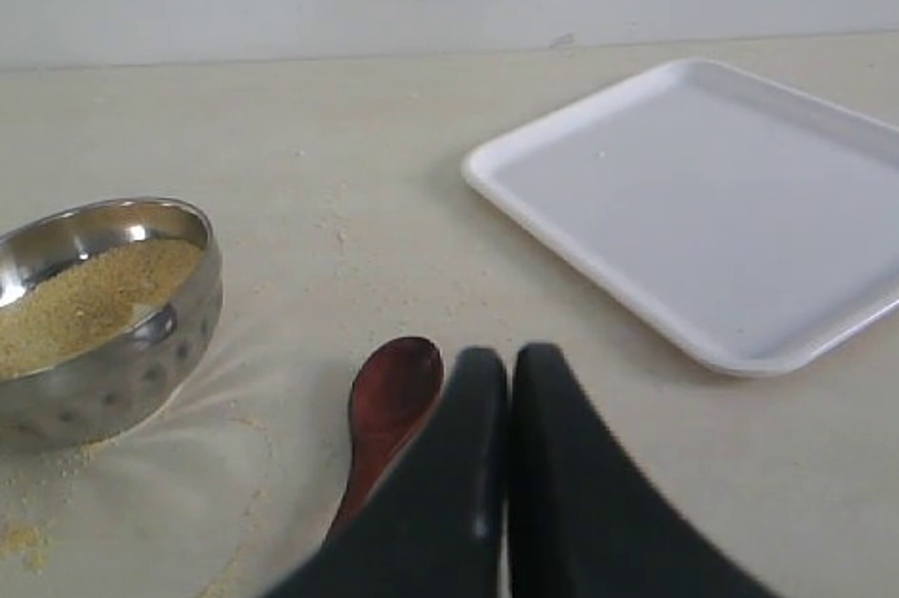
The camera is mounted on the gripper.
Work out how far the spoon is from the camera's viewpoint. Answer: 404 millimeters
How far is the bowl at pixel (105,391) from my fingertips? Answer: 316 millimeters
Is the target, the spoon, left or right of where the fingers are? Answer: left
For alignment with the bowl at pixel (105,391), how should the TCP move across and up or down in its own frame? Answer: 162 millimeters to the left / 149 millimeters down
